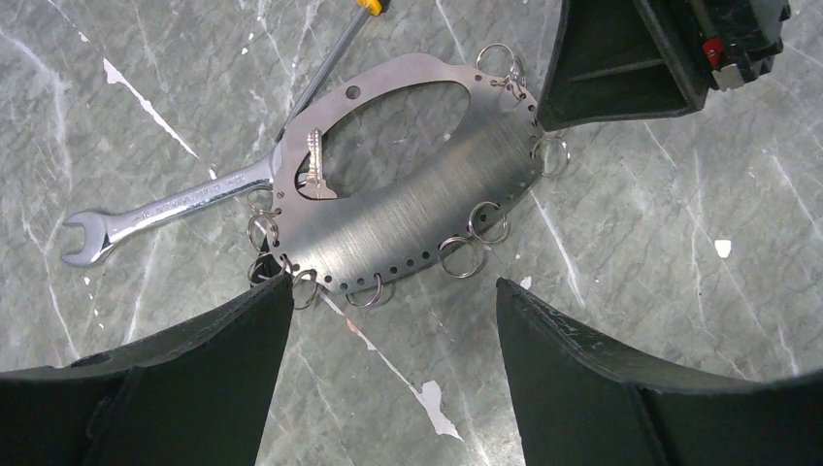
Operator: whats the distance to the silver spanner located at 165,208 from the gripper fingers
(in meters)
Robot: 0.179 meters
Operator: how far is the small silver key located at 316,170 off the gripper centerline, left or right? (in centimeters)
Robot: 4.9 centimeters to the left
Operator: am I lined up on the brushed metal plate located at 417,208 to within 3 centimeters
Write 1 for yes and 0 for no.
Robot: 0
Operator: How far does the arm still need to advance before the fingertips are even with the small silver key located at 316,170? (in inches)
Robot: 3.9 inches
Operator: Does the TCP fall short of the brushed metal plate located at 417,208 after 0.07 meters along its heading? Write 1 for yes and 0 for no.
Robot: 1
